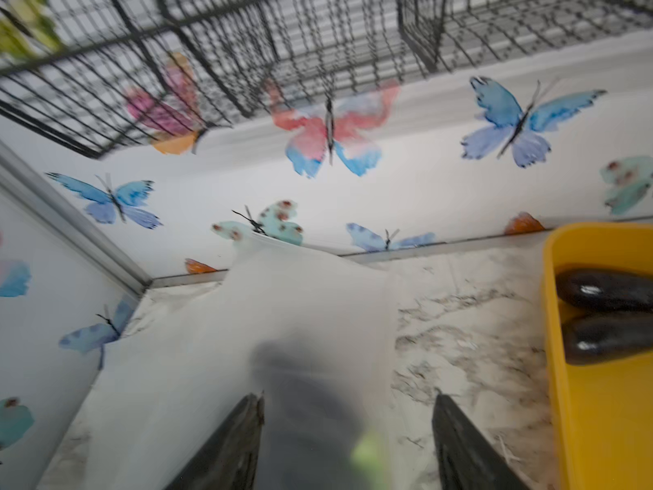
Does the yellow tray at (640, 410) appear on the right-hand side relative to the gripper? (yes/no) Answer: Yes
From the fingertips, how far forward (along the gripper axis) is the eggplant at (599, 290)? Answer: About 17.2 centimetres.
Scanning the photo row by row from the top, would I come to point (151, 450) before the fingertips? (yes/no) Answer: No.
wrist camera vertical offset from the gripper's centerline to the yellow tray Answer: Approximately 14.4 centimetres down.
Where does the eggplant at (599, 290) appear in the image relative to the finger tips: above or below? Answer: In the image, the eggplant at (599, 290) is above the finger tips.
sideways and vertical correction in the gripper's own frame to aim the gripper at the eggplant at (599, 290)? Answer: Go 26.7 centimetres right and 7.4 centimetres down.
